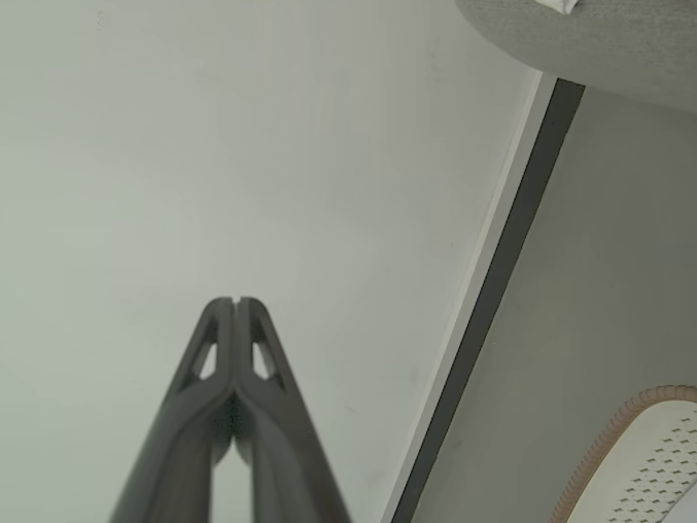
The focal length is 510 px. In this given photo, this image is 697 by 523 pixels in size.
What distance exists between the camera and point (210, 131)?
61.6 cm

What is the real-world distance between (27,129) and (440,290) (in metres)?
0.625

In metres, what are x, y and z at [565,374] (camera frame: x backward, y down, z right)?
(-0.720, 0.148, 0.279)

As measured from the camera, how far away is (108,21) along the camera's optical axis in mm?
530

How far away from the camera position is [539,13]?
0.302 meters

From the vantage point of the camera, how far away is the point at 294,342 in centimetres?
80.1

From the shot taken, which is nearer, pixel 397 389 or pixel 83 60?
pixel 83 60

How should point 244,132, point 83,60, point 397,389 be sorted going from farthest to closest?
1. point 397,389
2. point 244,132
3. point 83,60

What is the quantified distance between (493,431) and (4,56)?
2.846ft

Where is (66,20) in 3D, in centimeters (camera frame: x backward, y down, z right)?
(-51.6, -27.2, -31.1)

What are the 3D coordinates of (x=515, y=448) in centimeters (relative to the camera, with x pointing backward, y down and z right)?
(-79.9, 27.8, 24.3)

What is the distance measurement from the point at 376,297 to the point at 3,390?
2.012 ft

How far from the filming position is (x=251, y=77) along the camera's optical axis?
602 mm

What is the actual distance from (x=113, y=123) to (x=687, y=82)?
55.0 cm

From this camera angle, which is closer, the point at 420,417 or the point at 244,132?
the point at 244,132

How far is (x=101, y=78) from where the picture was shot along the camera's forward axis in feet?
1.816

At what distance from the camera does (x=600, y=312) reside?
676 millimetres

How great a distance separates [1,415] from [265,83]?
67.2cm

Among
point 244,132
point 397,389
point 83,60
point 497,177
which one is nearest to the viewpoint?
point 83,60

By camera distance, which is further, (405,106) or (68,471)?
(68,471)

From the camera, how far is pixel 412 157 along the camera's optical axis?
0.705 metres

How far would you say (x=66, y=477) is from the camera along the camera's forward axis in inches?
32.15

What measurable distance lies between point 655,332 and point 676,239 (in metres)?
0.100
